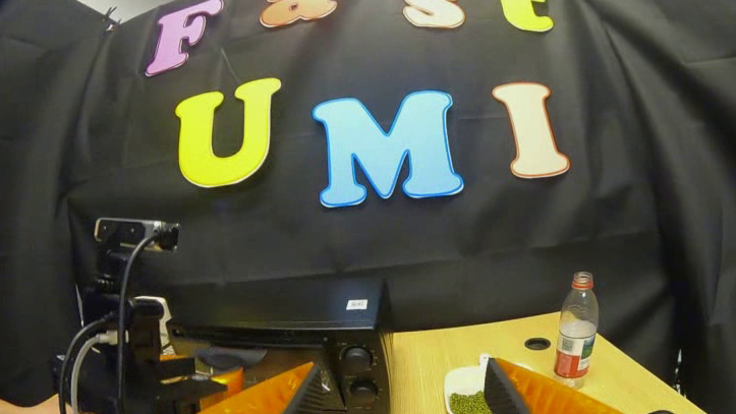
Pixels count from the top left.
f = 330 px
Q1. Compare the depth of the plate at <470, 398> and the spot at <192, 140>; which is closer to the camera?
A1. the plate at <470, 398>

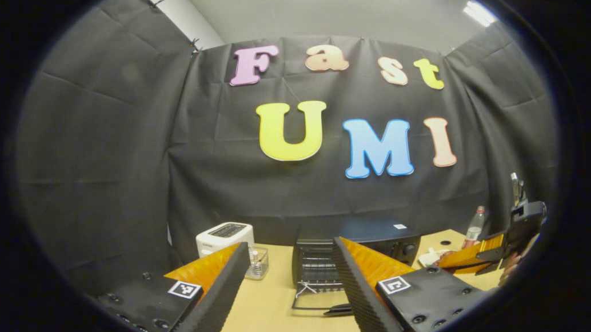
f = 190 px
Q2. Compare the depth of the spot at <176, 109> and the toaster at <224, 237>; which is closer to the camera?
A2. the toaster at <224, 237>

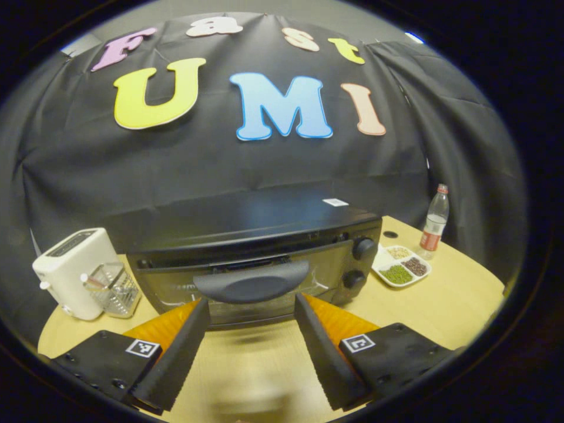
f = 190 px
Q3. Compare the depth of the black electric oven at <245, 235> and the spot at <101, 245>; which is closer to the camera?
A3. the black electric oven at <245, 235>

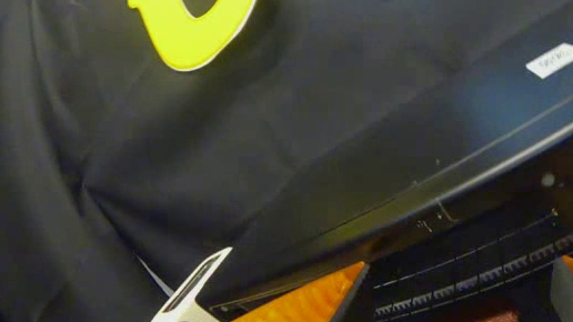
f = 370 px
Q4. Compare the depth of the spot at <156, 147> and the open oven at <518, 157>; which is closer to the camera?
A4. the open oven at <518, 157>

